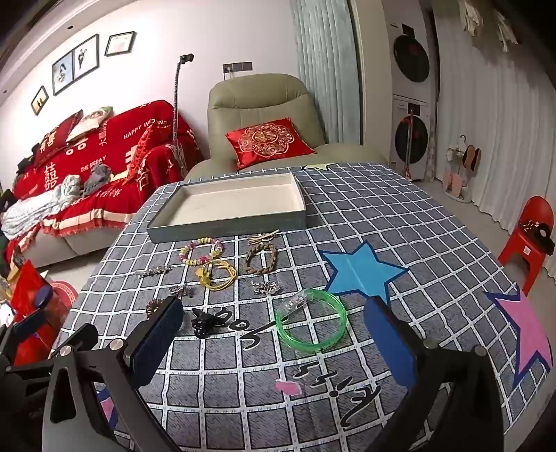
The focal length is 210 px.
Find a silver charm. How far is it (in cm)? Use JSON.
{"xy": [269, 288], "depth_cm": 25.8}
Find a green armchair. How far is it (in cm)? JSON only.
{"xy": [240, 102], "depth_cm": 122.3}
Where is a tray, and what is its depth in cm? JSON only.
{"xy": [265, 203], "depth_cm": 44.0}
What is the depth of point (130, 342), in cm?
6.3
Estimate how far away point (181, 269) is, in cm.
29.9
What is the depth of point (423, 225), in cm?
33.2
